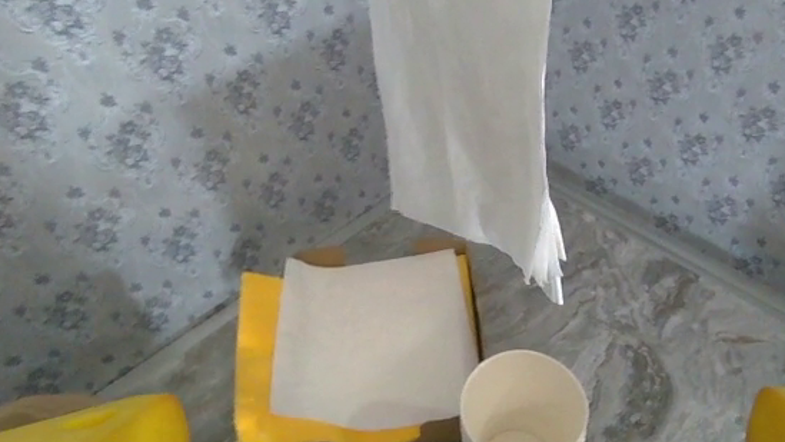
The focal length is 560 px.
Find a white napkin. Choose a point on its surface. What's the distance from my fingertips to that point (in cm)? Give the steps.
Where the fingertips would meet: at (463, 423), depth ≈ 9.3 cm
White napkin: at (373, 344), depth ≈ 55.8 cm
Ahead = object depth − fingertip depth = 55.8 − 9.3 = 46.5 cm
Right of the fingertips ≈ -8.3 cm
Down from the fingertips ≈ 9.6 cm
Total distance = √(ahead² + right² + down²) = √(46.5² + (-8.3)² + 9.6²) = 48.2 cm
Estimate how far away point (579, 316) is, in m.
0.631
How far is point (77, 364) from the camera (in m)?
0.562
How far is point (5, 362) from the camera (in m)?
0.505
